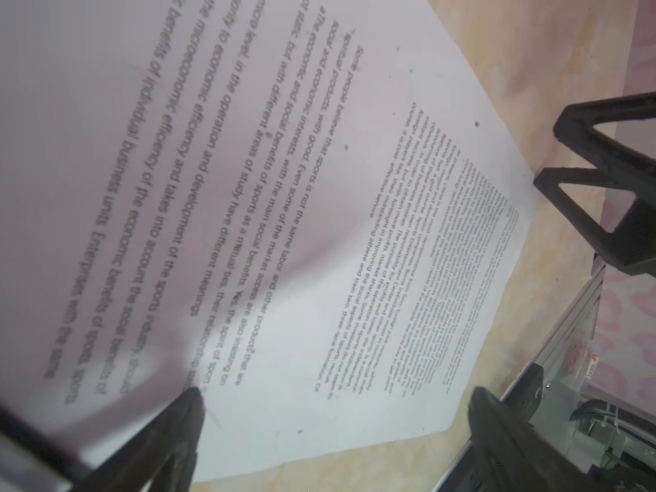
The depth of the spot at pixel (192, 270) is 3.7 in.
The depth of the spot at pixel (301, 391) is 5.3 in.
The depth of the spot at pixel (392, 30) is 4.6 in.
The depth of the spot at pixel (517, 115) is 7.2 in.
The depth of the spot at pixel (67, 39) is 2.7 in.
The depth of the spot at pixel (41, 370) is 3.1 in.
